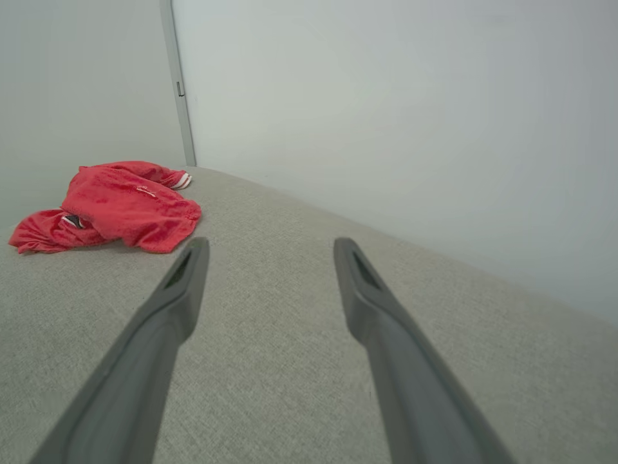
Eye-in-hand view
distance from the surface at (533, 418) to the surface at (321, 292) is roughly 18.3cm
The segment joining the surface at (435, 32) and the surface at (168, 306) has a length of 51.6cm.
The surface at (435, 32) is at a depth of 44.6cm.
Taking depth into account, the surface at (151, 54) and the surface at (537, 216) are 81.0cm apart.
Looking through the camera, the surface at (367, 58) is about 50.9cm away.
